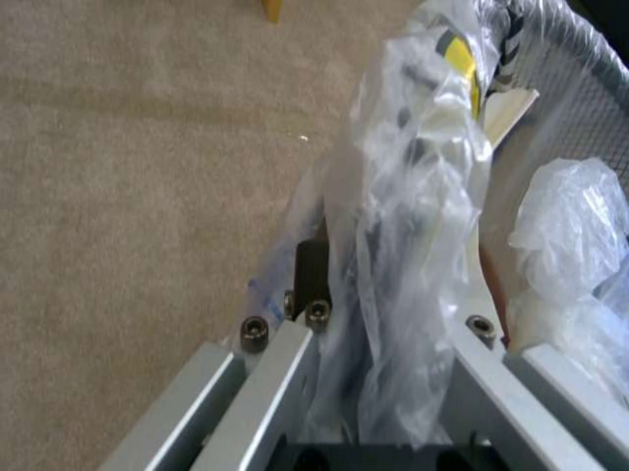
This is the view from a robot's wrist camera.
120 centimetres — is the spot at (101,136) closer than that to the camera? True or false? True.
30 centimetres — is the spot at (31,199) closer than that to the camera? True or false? False.
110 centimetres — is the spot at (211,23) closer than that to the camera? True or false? True.
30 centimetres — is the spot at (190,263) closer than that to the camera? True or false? False.
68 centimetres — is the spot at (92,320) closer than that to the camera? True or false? True.
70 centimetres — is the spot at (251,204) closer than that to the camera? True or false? True.
